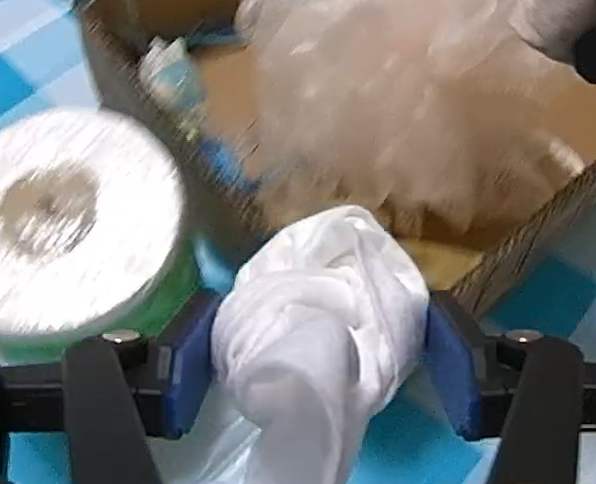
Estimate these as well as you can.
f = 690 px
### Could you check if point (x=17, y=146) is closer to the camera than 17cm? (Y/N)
N.

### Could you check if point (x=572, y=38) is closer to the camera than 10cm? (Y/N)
N.

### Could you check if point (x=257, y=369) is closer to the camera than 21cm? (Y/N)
Y.

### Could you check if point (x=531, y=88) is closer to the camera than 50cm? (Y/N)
Y.

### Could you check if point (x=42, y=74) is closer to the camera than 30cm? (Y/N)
N.

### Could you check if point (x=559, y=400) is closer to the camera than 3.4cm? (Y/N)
N.

